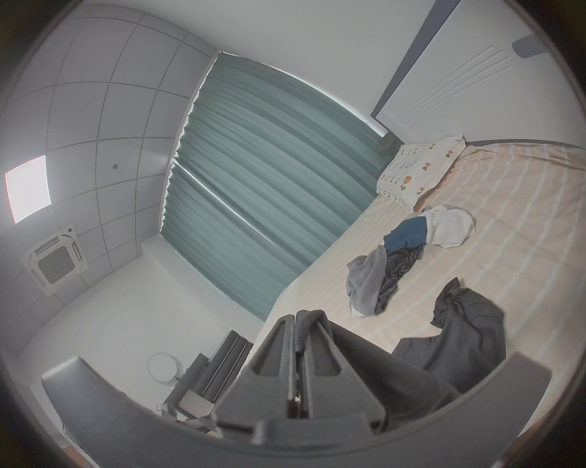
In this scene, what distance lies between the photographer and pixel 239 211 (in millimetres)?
1986

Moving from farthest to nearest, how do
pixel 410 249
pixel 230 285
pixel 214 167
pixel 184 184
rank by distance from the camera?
pixel 230 285
pixel 184 184
pixel 214 167
pixel 410 249

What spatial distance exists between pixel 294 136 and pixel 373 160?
83.4 centimetres

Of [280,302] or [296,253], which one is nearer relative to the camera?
[280,302]

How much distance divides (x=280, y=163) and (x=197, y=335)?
116.85 inches

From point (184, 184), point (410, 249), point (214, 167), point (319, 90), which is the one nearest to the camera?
point (410, 249)

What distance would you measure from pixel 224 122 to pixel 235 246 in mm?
1665

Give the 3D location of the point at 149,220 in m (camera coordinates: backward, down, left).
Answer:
(-2.254, -0.259, 2.596)

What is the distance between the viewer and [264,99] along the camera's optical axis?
4.511 ft

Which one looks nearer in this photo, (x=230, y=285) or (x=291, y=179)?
(x=291, y=179)

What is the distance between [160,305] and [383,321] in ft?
10.681

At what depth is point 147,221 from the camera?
7.303ft

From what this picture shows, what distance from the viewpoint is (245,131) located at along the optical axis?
1564 mm

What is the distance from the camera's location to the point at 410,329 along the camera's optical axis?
0.306 metres

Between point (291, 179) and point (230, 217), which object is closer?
point (291, 179)

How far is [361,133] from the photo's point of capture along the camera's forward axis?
1.301m

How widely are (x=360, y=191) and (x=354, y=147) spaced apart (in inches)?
17.97

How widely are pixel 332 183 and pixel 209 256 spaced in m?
2.230

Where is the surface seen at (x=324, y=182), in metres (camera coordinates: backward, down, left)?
(-1.587, -0.539, -0.336)

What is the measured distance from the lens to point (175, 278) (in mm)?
2393

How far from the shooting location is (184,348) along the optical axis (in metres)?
1.908

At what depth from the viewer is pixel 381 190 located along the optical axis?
3.529ft

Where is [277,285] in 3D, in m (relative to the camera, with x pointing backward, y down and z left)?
(-2.306, 0.775, 0.217)
